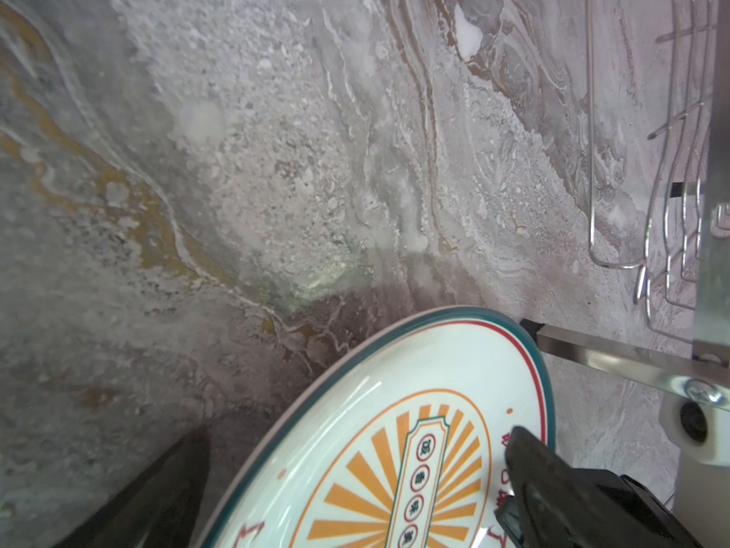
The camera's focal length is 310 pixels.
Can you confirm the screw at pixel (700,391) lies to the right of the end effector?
yes
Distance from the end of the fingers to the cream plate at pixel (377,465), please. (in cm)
4.0 centimeters
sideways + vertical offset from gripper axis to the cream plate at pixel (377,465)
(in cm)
right by 0.8 centimeters, down by 3.6 centimeters
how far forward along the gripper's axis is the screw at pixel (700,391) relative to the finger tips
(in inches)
1.2 inches
